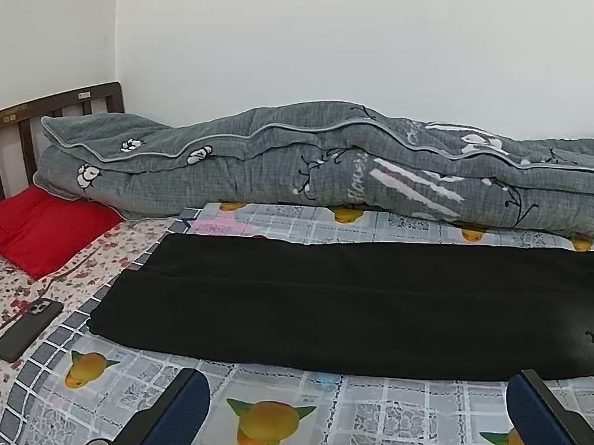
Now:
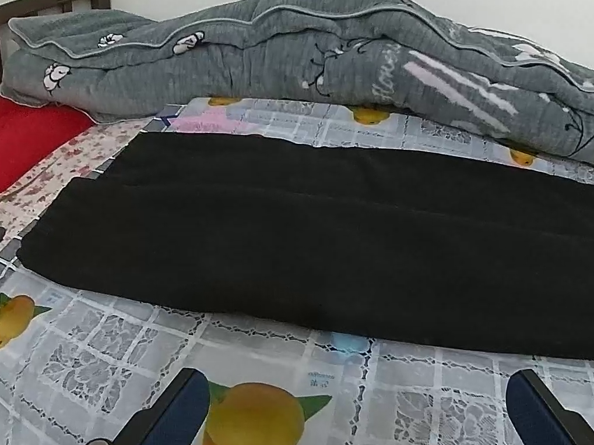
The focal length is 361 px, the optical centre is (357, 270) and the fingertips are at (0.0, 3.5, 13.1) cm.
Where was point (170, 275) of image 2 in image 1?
[208, 340]
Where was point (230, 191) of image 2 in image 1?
[245, 283]
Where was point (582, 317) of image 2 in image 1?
[500, 352]
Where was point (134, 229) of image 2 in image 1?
[177, 309]
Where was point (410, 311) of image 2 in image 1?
[368, 356]
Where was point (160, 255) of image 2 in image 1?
[199, 327]
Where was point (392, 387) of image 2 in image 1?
[354, 401]
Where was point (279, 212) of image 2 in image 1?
[280, 297]
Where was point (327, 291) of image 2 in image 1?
[315, 345]
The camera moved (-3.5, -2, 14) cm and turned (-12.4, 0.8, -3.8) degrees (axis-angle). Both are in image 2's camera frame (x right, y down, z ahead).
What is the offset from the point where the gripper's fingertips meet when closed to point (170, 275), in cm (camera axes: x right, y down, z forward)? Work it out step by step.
Same point in image 1: (208, 340)
Lens distortion: too large to triangulate
Estimated depth ≈ 25.1 cm
Right of the camera ≈ -14.4 cm
Down from the camera ≈ 0.4 cm
Offset = (right, down, depth) - fingertips = (-14.4, 0.4, 25.1) - (0.0, 3.5, 13.1) = (-14.4, -3.1, 12.0) cm
Is that point where the fingertips would close? no
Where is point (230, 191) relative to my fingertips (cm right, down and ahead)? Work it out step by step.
Same point in image 1: (245, 283)
Lens distortion: small
With the camera's turn undone = (245, 283) rotated by (12.4, -0.8, 3.8) degrees = (239, 196)
Disparity in x = 239 - 230 = 9 px, too small to triangulate
Estimated depth ≈ 31.8 cm
Right of the camera ≈ -11.9 cm
Down from the camera ≈ -7.4 cm
Offset = (right, down, depth) - fingertips = (-11.9, -7.4, 31.8) - (0.0, 3.5, 13.1) = (-11.9, -10.9, 18.7) cm
Is that point where the fingertips would close? no
